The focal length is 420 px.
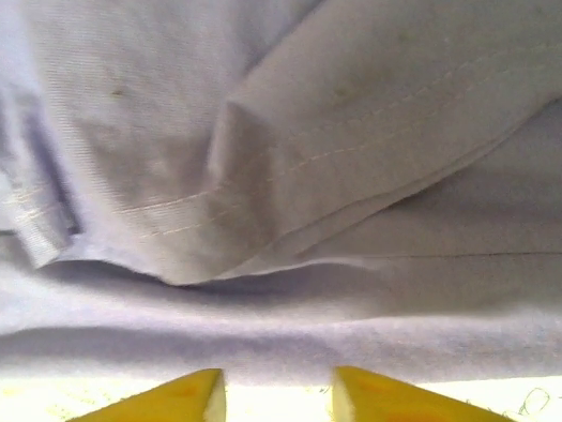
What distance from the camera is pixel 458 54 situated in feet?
0.326

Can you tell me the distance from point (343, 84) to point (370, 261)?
0.051 m

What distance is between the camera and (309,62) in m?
0.104

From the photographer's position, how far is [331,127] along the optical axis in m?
0.112

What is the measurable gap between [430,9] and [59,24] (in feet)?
0.293

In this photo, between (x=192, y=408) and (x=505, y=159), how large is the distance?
0.299 feet

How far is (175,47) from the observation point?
106 mm

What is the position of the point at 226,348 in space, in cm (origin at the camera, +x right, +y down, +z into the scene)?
(-2.0, 5.0, 14.8)

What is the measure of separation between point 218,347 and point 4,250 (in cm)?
9.3

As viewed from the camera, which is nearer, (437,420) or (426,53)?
(437,420)

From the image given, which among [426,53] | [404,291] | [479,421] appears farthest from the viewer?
[404,291]

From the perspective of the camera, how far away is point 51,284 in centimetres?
15.2

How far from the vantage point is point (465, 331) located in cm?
12.1

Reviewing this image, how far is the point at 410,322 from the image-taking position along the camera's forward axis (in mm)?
125

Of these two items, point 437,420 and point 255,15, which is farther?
point 255,15

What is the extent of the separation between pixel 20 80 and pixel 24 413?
0.547 feet

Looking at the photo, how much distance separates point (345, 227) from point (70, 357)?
0.133 meters

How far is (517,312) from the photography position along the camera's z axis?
115mm

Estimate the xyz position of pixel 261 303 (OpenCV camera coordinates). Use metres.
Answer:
(-0.006, 0.030, 0.136)

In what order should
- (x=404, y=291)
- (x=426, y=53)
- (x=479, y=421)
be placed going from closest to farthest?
(x=479, y=421) < (x=426, y=53) < (x=404, y=291)

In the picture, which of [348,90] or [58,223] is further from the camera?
[58,223]

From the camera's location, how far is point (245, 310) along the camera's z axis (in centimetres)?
13.6

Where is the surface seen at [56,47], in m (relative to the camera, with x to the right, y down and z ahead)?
(-0.056, -0.041, 0.104)
